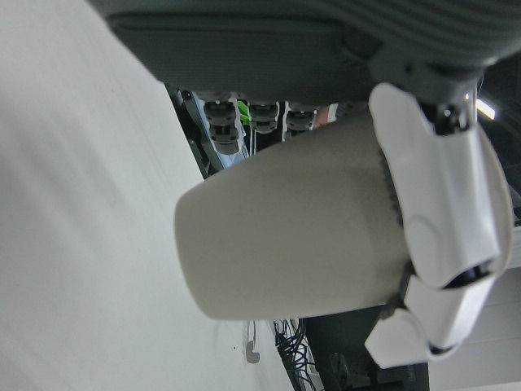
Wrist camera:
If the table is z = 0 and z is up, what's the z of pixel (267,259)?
about 6.9 inches
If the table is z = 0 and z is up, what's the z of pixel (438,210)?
about 8.6 inches
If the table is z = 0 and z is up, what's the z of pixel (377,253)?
about 8.1 inches
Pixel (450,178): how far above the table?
about 8.7 inches
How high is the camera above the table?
about 7.9 inches
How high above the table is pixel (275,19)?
about 7.7 inches
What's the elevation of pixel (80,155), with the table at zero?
about 0.0 inches
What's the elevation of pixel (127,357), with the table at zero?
about 0.0 inches
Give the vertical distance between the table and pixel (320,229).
about 7.6 inches
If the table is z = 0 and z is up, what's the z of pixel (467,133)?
about 8.9 inches
